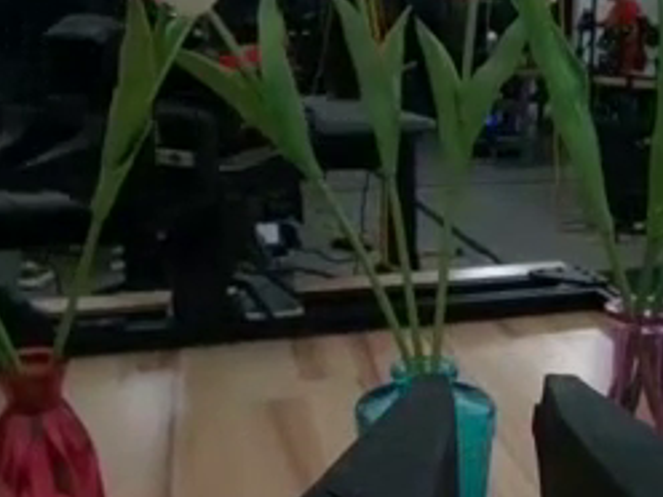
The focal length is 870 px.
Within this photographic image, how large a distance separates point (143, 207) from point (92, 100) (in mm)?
117

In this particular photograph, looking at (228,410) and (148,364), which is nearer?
(228,410)

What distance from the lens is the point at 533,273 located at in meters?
0.872

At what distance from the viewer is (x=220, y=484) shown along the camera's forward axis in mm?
522

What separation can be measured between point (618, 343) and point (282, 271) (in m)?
0.514

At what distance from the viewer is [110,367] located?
731mm

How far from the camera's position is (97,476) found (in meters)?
0.451

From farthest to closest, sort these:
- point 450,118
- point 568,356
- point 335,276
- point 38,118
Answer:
point 335,276, point 568,356, point 38,118, point 450,118

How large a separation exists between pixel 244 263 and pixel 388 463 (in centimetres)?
75.7

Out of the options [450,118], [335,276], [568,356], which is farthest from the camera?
[335,276]

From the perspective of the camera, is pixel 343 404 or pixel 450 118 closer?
pixel 450 118

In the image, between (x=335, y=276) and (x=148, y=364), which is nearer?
(x=148, y=364)

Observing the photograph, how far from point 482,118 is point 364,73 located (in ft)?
0.212

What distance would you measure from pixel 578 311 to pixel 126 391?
0.415 m

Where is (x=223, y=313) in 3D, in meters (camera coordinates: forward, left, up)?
(0.767, 0.092, -0.057)

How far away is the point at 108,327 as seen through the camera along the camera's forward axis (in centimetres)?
75.7

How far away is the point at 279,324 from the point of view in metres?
0.773

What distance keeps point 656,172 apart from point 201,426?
39.0cm

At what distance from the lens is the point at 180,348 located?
765mm

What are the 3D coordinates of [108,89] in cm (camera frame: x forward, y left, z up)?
(60.8, 14.9, 10.7)

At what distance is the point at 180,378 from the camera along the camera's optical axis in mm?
701

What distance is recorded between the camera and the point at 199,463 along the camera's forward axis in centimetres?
55.2

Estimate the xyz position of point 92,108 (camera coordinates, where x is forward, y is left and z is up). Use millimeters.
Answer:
(604, 159, 94)
